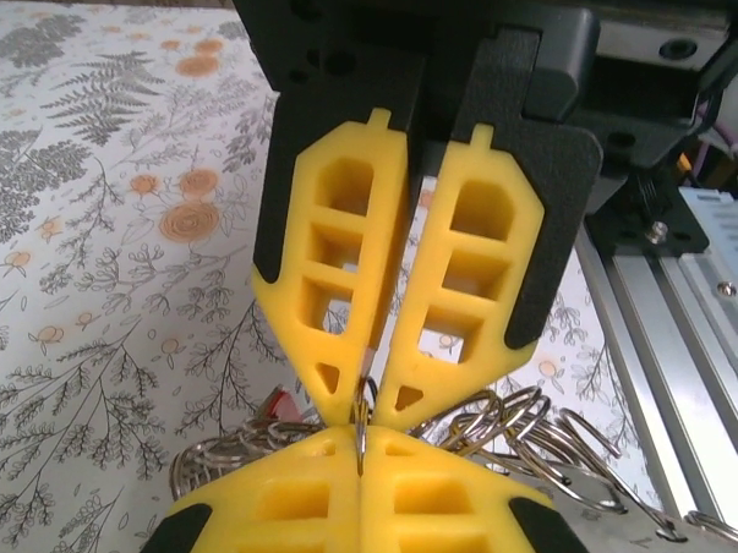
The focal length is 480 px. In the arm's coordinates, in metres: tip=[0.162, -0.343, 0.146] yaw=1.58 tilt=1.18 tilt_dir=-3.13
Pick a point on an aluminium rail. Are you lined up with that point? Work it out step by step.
Aluminium rail: at (677, 310)
Going straight down, the gripper lands: below the picture
Error right in the picture ≈ 0.190 m
Error up in the picture ≈ 0.133 m
Picture right, in the arm's axes = (cos(yaw), sin(yaw)) = (cos(1.58), sin(1.58)) = (-0.009, 1.000)
Picture up, in the arm's axes = (-sin(yaw), cos(yaw)) = (-1.000, -0.009)
Move = error right * picture right + error up * picture up = 0.190 * (-0.009, 1.000) + 0.133 * (-1.000, -0.009) = (-0.135, 0.189) m
Target = tip + move = (0.162, -0.343) + (-0.135, 0.189) = (0.027, -0.154) m
Length of the move = sqrt((-0.135)^2 + 0.189^2) = 0.232 m
Lined up (within 0.02 m)? 0.232 >= 0.02, so no
